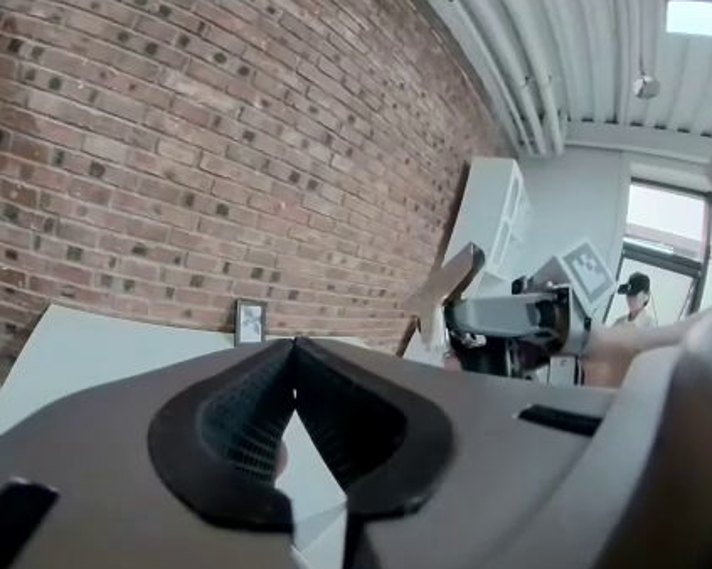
Q: Is the spot at pixel (x=305, y=377) in front of the spot at pixel (x=152, y=180), as seen from the camera? (Y/N)
A: Y
Q: The spot at pixel (x=286, y=288) is how far from the camera? Report lengths in millimeters. A rough figure will do.
A: Approx. 935 mm
Q: What depth would a depth sensor at the camera report for the spot at pixel (x=191, y=135)? Report lengths in millimeters. A rough figure will do.
A: Approx. 499 mm
Q: Which is nearer to us in this shot, the spot at pixel (x=313, y=255) or the spot at pixel (x=111, y=116)?
A: The spot at pixel (x=111, y=116)
Q: I want to know how far the spot at pixel (x=111, y=116) is from the spot at pixel (x=305, y=377). Report lengths in millimeters. A rough figure will do.
A: Approx. 739 mm
Q: What's the range from the camera to the spot at pixel (x=182, y=167)? Report lengths in millimeters. A rough figure will do.
A: Approx. 522 mm
